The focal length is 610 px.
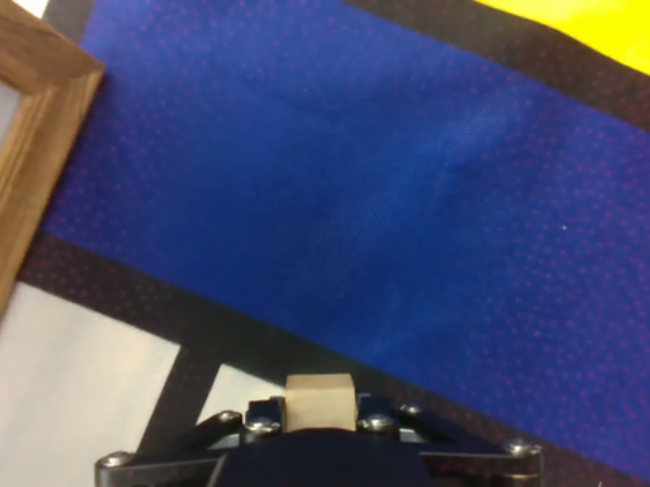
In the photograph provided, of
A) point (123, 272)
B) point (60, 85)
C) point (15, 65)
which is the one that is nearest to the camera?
point (15, 65)

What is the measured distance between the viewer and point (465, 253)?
0.295 meters

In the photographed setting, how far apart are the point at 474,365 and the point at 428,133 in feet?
0.376

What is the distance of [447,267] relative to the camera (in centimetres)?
29.5

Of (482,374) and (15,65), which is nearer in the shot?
(15,65)

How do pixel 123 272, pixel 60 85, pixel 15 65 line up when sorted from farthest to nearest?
pixel 123 272 > pixel 60 85 > pixel 15 65

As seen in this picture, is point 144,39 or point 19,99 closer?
point 19,99

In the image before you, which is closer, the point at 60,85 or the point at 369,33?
the point at 60,85

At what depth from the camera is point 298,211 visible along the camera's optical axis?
0.294 meters

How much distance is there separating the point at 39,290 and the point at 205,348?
82 millimetres

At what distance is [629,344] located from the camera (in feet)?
0.970

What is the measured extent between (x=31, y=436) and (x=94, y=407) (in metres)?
0.032

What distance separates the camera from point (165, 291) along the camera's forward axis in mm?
293

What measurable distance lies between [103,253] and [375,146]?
0.458 ft

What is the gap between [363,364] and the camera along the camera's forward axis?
29.4 cm

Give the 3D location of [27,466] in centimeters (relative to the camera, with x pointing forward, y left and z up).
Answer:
(29.0, 13.9, -10.4)

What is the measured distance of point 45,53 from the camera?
25.6cm

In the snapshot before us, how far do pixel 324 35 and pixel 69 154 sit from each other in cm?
13.4

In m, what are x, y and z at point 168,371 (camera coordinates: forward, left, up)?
(0.292, 0.074, -0.061)

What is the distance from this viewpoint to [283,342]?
0.293 meters

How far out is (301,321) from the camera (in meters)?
0.294

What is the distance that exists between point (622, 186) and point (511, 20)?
97 mm

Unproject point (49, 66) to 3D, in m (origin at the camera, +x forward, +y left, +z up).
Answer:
(0.262, 0.117, 0.075)
